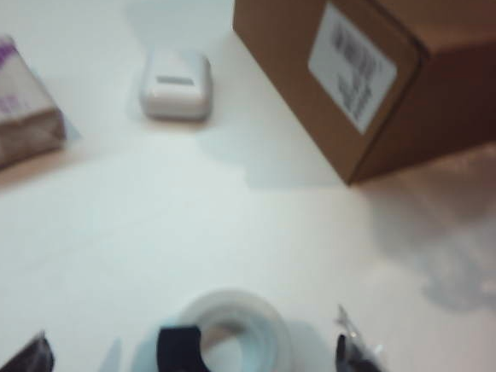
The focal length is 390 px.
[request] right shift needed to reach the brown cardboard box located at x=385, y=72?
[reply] yes
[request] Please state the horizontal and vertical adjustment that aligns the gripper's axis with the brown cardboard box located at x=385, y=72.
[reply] right by 7.5 cm / up by 4.4 cm
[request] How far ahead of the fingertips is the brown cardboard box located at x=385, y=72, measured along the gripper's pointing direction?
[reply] 10.9 cm
